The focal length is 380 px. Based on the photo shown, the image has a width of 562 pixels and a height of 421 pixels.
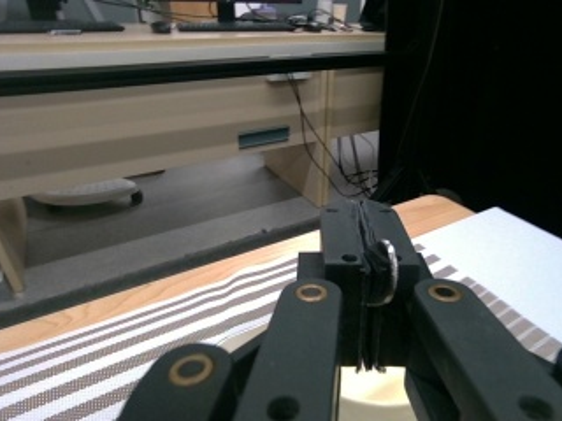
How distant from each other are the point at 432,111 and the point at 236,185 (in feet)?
3.397

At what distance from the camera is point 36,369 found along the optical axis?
0.299 metres

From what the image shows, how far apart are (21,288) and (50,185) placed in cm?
36.9

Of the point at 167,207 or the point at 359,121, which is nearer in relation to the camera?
the point at 359,121

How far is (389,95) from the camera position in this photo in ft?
4.154

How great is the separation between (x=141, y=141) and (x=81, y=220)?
64.4cm

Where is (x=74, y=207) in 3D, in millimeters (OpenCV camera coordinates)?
(-914, -12, 1790)

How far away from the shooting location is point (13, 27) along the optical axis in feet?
3.876

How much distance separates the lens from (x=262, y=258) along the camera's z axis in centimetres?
43.6

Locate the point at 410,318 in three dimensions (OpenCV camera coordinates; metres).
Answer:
(0.027, 0.023, 0.078)

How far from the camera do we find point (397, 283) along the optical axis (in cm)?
7.9

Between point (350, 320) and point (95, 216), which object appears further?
point (95, 216)

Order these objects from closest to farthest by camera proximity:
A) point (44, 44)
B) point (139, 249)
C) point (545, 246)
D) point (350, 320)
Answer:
point (350, 320), point (545, 246), point (44, 44), point (139, 249)

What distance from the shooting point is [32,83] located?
0.809m

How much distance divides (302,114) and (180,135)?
1.508ft

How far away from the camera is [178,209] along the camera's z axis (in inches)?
69.13

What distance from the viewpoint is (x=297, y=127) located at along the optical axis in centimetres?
148.0

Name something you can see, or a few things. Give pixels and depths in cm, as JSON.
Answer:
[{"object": "thin metal utensil", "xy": [394, 265], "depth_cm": 7.9}]
